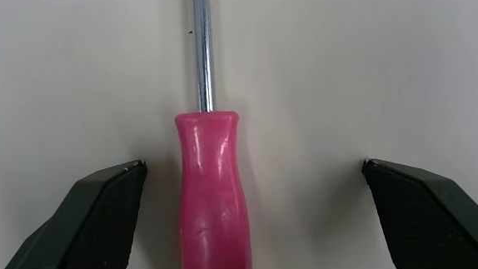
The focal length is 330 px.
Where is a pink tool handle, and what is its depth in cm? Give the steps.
Position in the image: (213, 216)
Edges: (181, 229), (248, 225)
Size in pixels = √((248 - 181)² + (229 - 225)²) = 67 px
True size ≈ 1.9 cm
Depth = focal length · true size / size in pixels = 330 · 1.9 / 67 = 9.4 cm
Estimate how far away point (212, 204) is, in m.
0.090
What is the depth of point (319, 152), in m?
0.105
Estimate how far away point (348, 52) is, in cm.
10.5
